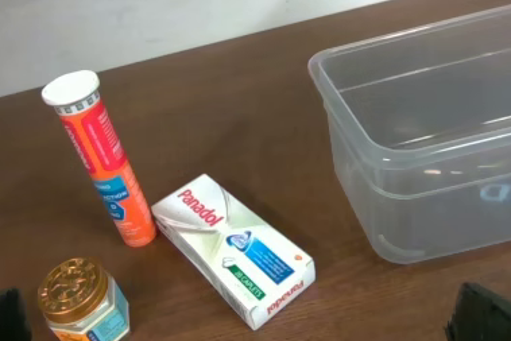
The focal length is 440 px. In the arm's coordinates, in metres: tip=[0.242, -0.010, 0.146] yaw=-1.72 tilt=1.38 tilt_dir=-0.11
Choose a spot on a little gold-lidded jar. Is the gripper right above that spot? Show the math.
Little gold-lidded jar: pixel (82, 301)
Spot straight below the gripper: below the image
Gap right in the image: about -0.111 m
Gap up in the image: about 0.088 m
Image right, in the arm's axes = (cos(yaw), sin(yaw)) = (cos(-1.72), sin(-1.72)) = (-0.149, -0.989)
Image up, in the arm's axes = (-sin(yaw), cos(yaw)) = (0.989, -0.149)
Move = gap right * image right + gap up * image up = -0.111 * (-0.149, -0.989) + 0.088 * (0.989, -0.149) = (0.104, 0.097) m
Goal = tip + move = (0.242, -0.010) + (0.104, 0.097) = (0.346, 0.087) m
Distance to move = sqrt(0.104^2 + 0.097^2) = 0.142 m
Lined up (within 0.02 m)? 0.142 >= 0.02, so no
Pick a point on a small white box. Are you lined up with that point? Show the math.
Small white box: pixel (256, 267)
Spot straight below the gripper: below the image
Gap right in the image: about -0.016 m
Gap up in the image: about 0.116 m
Image right, in the arm's axes = (cos(yaw), sin(yaw)) = (cos(-1.72), sin(-1.72)) = (-0.149, -0.989)
Image up, in the arm's axes = (-sin(yaw), cos(yaw)) = (0.989, -0.149)
Move = gap right * image right + gap up * image up = -0.016 * (-0.149, -0.989) + 0.116 * (0.989, -0.149) = (0.117, -0.001) m
Goal = tip + move = (0.242, -0.010) + (0.117, -0.001) = (0.359, -0.011) m
Distance to move = sqrt(0.117^2 + (-0.001)^2) = 0.117 m
Lined up (within 0.02 m)? 0.117 >= 0.02, so no
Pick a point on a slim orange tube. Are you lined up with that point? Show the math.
Slim orange tube: pixel (70, 93)
Spot straight below the gripper: below the image
Gap right in the image: about -0.107 m
Gap up in the image: about 0.169 m
Image right, in the arm's axes = (cos(yaw), sin(yaw)) = (cos(-1.72), sin(-1.72)) = (-0.149, -0.989)
Image up, in the arm's axes = (-sin(yaw), cos(yaw)) = (0.989, -0.149)
Move = gap right * image right + gap up * image up = -0.107 * (-0.149, -0.989) + 0.169 * (0.989, -0.149) = (0.183, 0.081) m
Goal = tip + move = (0.242, -0.010) + (0.183, 0.081) = (0.425, 0.071) m
Distance to move = sqrt(0.183^2 + 0.081^2) = 0.200 m
Lined up (within 0.02 m)? 0.200 >= 0.02, so no
